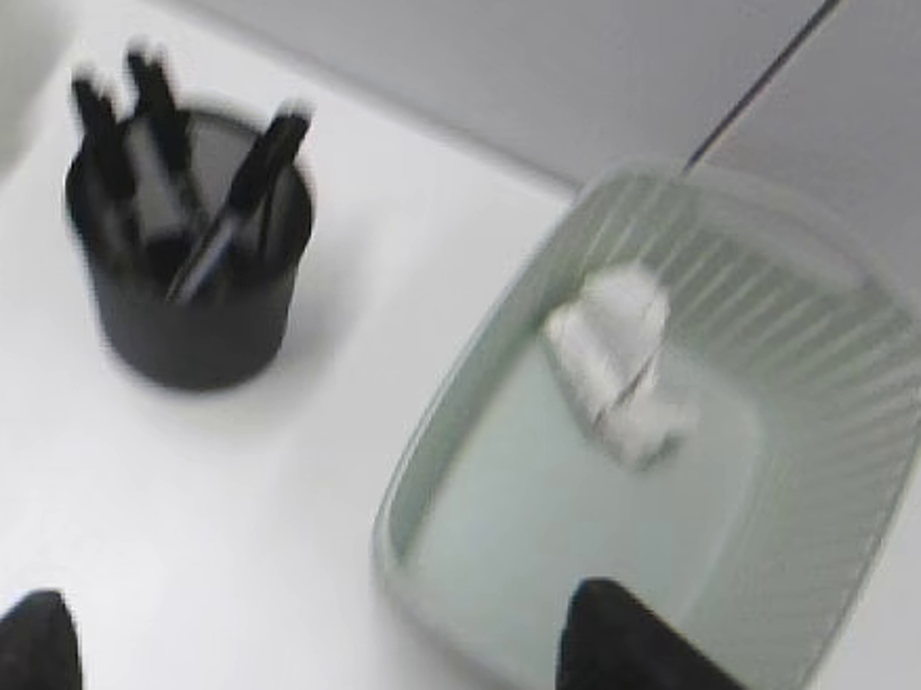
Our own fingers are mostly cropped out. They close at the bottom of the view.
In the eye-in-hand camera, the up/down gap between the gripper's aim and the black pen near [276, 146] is 2.5cm up.
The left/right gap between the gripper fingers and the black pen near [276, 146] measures 1.2cm left.
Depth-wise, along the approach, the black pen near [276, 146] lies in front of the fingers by 23.8cm.
